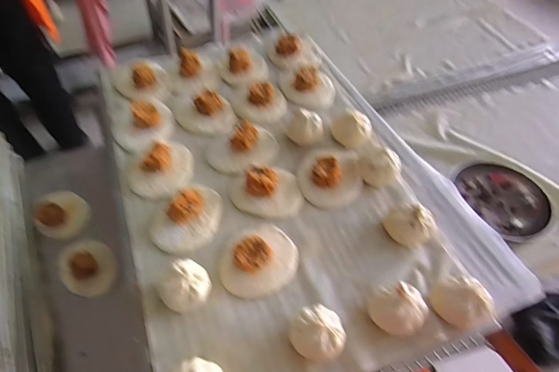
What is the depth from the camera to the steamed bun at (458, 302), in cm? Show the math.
Opposite edges: (430, 303), (494, 303)
Actual size across the line of sight ≈ 7.2 cm
Apparent size = 494 − 430 = 64 px
Focal length ≈ 340 px
Distance = focal length × actual size / apparent size = 340 × 7.2 / 64 = 38.2 cm
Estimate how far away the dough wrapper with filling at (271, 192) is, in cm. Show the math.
Opposite edges: (229, 196), (303, 196)
Actual size across the line of sight ≈ 9.9 cm
Apparent size = 303 − 229 = 74 px
Distance = focal length × actual size / apparent size = 340 × 9.9 / 74 = 45.5 cm
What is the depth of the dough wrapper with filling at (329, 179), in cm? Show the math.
Opposite edges: (297, 179), (362, 179)
Actual size across the line of sight ≈ 9.1 cm
Apparent size = 362 − 297 = 65 px
Distance = focal length × actual size / apparent size = 340 × 9.1 / 65 = 47.6 cm
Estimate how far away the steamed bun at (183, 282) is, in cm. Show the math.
Opposite edges: (200, 265), (169, 309)
Actual size across the line of sight ≈ 6.0 cm
Apparent size = √((200 − 169)² + (309 − 265)²) = 54 px
Distance = focal length × actual size / apparent size = 340 × 6.0 / 54 = 37.8 cm
